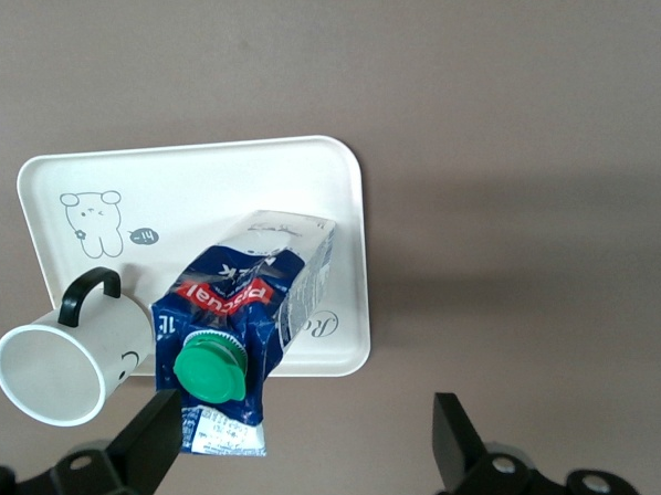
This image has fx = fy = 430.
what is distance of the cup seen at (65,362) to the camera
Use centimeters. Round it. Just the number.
39

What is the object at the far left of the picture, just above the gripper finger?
It is a white mug with a black handle.

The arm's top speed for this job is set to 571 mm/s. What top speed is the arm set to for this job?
571 mm/s.

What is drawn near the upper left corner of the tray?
There is a simple line drawing of a bear-like animal.

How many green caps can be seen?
Just one.

